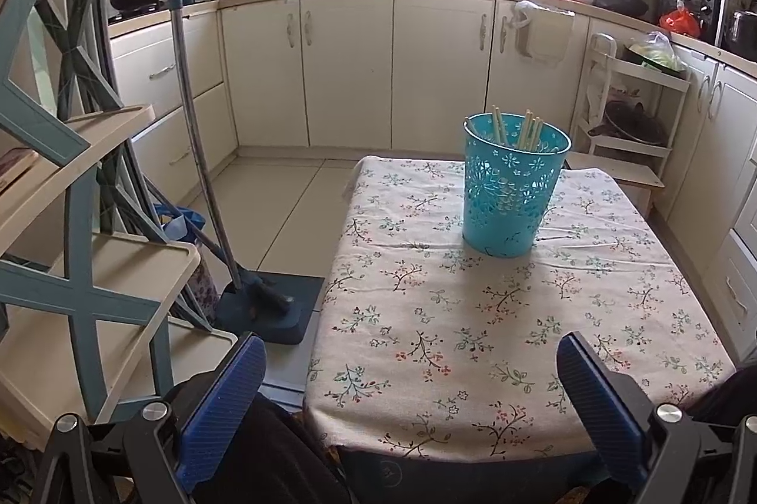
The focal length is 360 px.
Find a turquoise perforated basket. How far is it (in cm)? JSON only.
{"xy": [509, 190], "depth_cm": 40.2}
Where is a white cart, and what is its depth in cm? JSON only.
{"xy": [638, 147], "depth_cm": 111.4}
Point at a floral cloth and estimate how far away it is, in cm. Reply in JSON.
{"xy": [412, 322], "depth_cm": 37.9}
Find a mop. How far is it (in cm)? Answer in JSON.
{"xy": [210, 205], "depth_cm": 59.0}
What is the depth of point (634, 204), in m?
1.120
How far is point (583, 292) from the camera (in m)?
0.421
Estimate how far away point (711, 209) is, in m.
0.888
